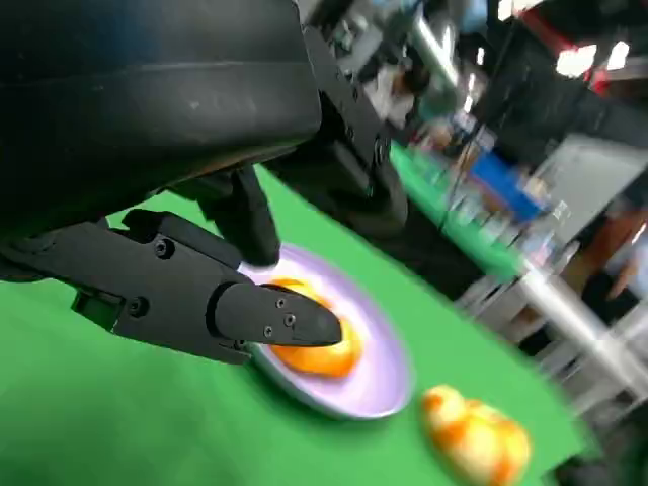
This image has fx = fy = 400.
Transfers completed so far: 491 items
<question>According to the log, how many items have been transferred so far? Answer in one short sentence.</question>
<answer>So far, 491 items have been transferred.</answer>
<question>how far the plate located at (381, 390) from the surface at (81, 466)
Use mm.</question>
<answer>~234 mm.</answer>
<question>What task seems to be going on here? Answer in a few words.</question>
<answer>Moving bun-like items onto a plate</answer>
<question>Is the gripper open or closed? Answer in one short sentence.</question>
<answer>The gripper appears to be open.</answer>
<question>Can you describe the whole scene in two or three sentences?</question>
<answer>A black robotic gripper reaches over a bright green surface toward a pale purple plate holding an orange, bun-like item. Another orange-and-white item lies on the green surface to the right of the plate. The background is a blurry, cluttered indoor space with bright lights.</answer>
